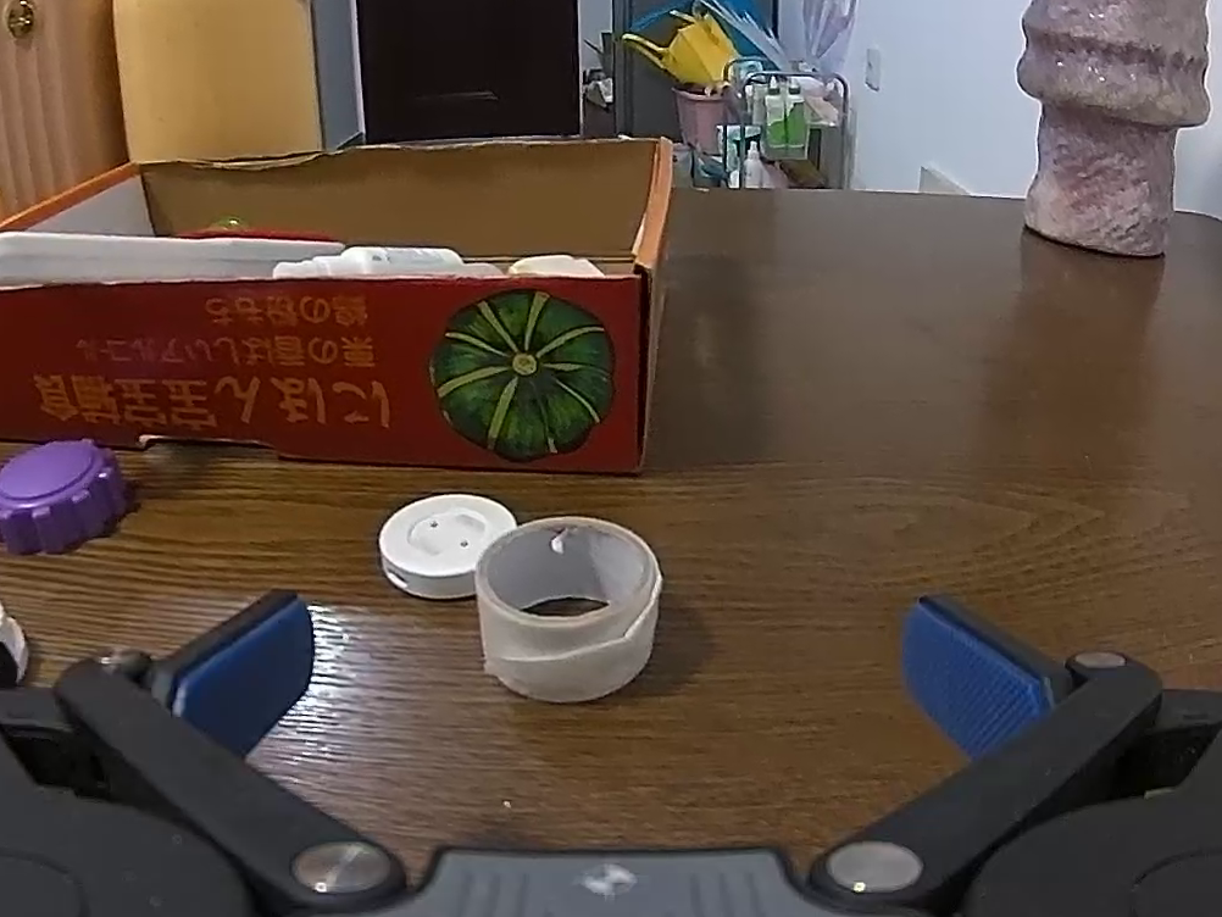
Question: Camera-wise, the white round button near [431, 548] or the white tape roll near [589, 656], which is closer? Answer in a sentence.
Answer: Depth-wise, of the white round button near [431, 548] and the white tape roll near [589, 656], the nearer is the white tape roll.

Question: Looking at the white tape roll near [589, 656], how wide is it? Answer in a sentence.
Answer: In reality, the white tape roll near [589, 656] is 4.2 centimetres wide.

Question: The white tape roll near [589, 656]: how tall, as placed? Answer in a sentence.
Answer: In this pose, the height of the white tape roll near [589, 656] is 2.4 centimetres.

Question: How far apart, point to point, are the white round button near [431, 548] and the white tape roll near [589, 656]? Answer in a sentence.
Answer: The straight-line distance between the white round button near [431, 548] and the white tape roll near [589, 656] is 6.9 centimetres.

